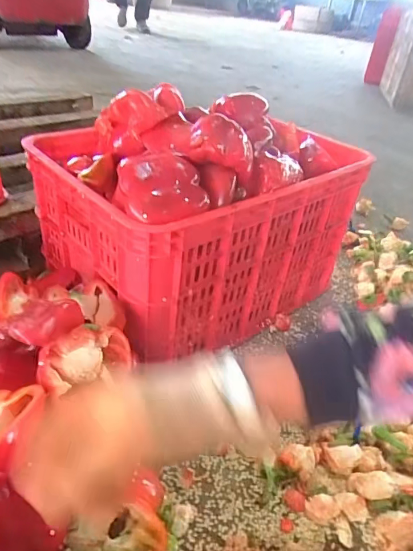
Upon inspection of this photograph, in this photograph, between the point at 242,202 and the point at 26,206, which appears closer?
the point at 242,202

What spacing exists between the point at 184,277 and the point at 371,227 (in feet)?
2.669

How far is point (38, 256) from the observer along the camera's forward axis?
2.542 feet

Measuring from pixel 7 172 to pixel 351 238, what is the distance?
817 millimetres

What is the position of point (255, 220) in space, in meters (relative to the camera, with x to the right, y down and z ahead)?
(0.067, -0.075, 0.574)

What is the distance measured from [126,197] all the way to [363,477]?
0.453 meters

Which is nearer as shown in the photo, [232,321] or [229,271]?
[229,271]

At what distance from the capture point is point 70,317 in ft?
1.593

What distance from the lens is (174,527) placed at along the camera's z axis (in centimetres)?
48.3

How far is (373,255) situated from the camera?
1001 millimetres

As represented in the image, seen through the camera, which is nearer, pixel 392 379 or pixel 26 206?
pixel 392 379

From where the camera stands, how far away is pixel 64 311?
1.582 ft

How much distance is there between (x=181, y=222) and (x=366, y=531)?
43.3cm

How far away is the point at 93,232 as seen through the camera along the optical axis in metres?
0.572

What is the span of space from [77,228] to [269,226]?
28.0 centimetres

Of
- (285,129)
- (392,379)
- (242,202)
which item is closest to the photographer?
(392,379)

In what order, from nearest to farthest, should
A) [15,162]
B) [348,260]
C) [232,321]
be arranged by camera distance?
[232,321] < [15,162] < [348,260]

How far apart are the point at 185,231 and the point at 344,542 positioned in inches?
16.20

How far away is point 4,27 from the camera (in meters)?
2.252

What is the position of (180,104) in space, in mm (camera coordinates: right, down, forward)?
(-36, -234, 578)

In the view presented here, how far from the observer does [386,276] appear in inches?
35.99

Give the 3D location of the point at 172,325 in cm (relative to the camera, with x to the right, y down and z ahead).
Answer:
(-4.7, 6.9, 58.0)

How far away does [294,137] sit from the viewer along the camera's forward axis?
806mm
